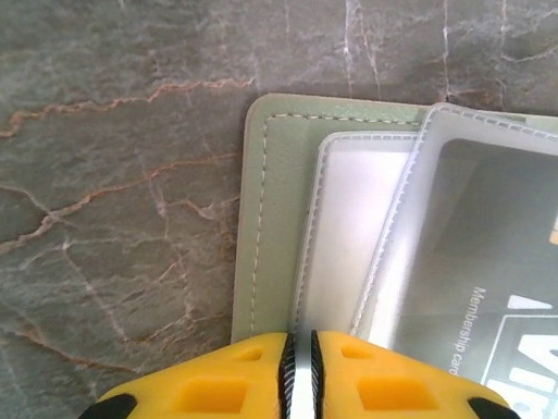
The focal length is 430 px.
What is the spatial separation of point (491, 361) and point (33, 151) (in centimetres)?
13.3

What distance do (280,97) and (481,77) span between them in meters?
0.045

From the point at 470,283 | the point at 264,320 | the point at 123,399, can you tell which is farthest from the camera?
the point at 470,283

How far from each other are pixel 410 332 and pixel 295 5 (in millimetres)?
87

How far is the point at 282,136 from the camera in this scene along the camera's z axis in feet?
0.256

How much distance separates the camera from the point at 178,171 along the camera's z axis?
7.4 cm

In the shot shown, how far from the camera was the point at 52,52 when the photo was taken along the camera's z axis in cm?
6.1

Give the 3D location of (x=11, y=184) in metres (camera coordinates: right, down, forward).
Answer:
(-0.041, -0.004, 0.066)

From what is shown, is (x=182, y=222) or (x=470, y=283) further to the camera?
(x=470, y=283)

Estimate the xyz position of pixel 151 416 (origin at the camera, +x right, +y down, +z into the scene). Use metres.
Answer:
(-0.017, 0.028, 0.060)

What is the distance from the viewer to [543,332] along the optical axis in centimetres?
13.6

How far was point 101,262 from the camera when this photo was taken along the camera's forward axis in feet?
0.248

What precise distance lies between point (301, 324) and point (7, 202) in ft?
0.200

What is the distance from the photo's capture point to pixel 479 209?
113mm

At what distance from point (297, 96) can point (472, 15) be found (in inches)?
1.56

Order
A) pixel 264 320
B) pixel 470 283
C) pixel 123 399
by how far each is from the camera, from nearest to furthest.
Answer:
pixel 123 399, pixel 264 320, pixel 470 283

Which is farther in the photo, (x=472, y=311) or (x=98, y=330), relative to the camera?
(x=472, y=311)

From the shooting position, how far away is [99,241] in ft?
0.242

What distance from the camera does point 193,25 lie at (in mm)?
65

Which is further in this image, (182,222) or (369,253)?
(369,253)

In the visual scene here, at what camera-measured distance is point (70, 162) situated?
67 mm

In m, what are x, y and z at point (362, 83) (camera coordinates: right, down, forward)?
(0.016, -0.024, 0.079)
